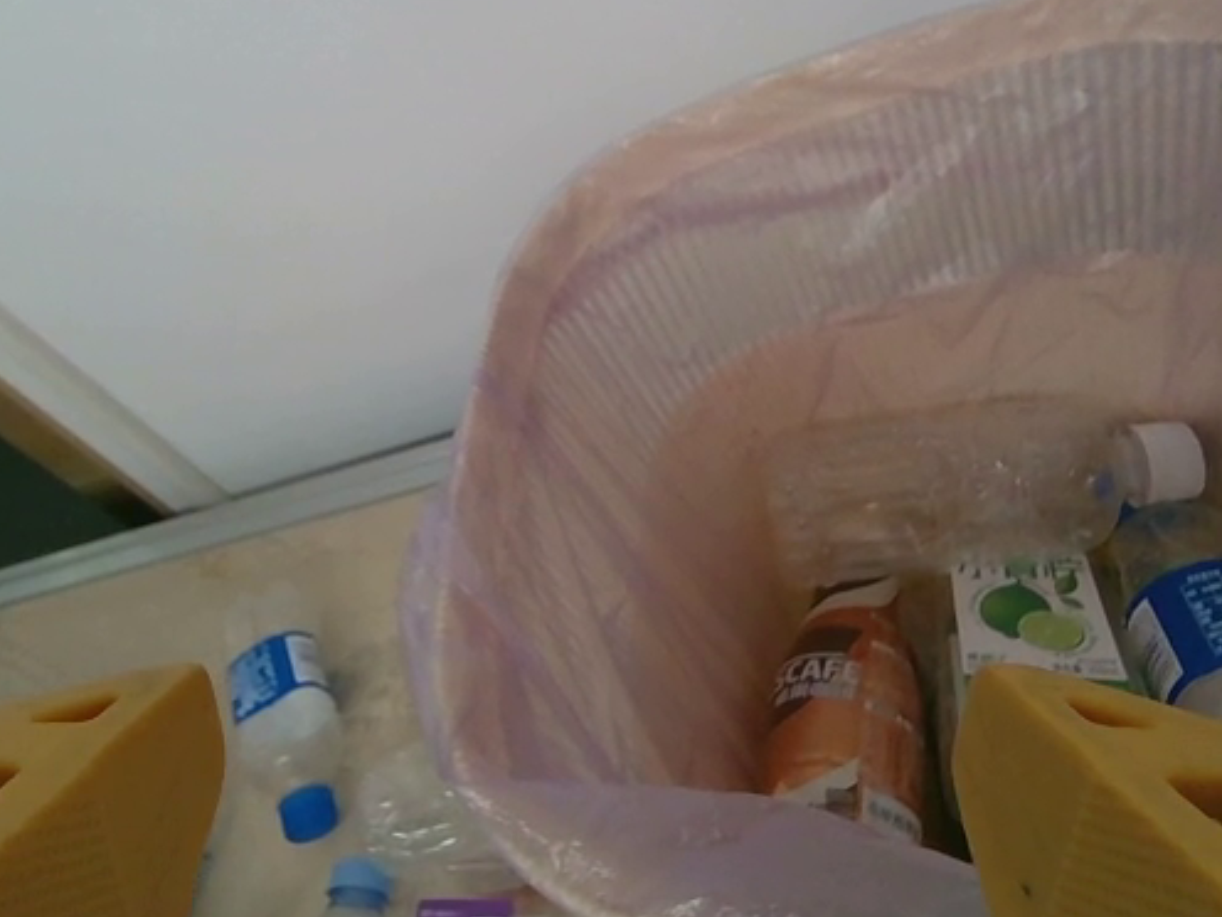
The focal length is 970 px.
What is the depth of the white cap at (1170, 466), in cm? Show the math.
Real size ≈ 2.9 cm
Endpoints: (1164, 422), (1176, 498)
Apparent size = sqrt((1176 - 1164)^2 + (498 - 422)^2) = 77 px
Distance = focal length * real size / apparent size = 970 * 2.9 / 77 = 36.5 cm
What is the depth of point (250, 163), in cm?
62.4
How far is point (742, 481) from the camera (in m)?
0.410
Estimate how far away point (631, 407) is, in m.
0.350
